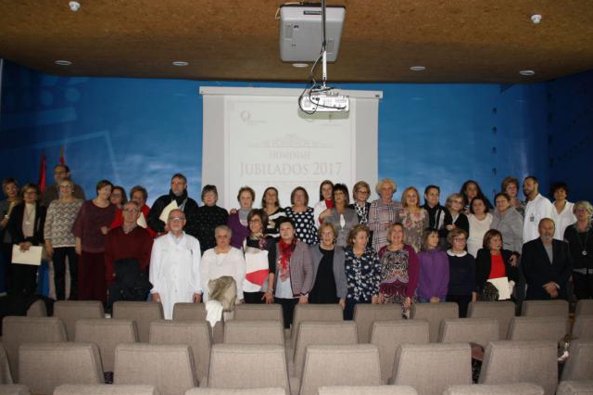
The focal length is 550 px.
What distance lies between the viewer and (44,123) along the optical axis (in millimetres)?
8430

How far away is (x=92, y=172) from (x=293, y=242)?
4.61 m

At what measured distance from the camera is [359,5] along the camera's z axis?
532 cm

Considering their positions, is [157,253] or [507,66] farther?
[507,66]

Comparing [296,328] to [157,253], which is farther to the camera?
[157,253]

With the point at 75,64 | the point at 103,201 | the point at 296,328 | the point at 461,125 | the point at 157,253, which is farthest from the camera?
the point at 461,125

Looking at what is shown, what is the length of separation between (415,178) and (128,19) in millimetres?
5354

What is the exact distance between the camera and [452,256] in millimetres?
5625

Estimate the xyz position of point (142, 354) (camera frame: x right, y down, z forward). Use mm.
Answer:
(-788, 803, 2836)

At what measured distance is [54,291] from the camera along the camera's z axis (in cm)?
702

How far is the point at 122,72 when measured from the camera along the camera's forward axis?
8301 mm

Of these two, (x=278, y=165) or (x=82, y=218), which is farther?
(x=278, y=165)

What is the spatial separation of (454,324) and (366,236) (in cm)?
188

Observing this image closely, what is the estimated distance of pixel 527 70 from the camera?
812 centimetres

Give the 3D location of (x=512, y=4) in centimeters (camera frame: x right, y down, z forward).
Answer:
(207, -185, 529)

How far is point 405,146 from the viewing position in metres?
9.23

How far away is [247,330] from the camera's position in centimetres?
341

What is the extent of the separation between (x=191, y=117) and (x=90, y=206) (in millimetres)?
2985

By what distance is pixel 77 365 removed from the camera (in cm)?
282

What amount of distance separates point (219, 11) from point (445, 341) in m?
3.79

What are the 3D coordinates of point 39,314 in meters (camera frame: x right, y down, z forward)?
(-1.91, 0.87, 4.12)

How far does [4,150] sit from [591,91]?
8.45 meters

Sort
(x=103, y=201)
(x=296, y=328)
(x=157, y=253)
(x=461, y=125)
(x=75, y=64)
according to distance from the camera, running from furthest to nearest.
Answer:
1. (x=461, y=125)
2. (x=75, y=64)
3. (x=103, y=201)
4. (x=157, y=253)
5. (x=296, y=328)
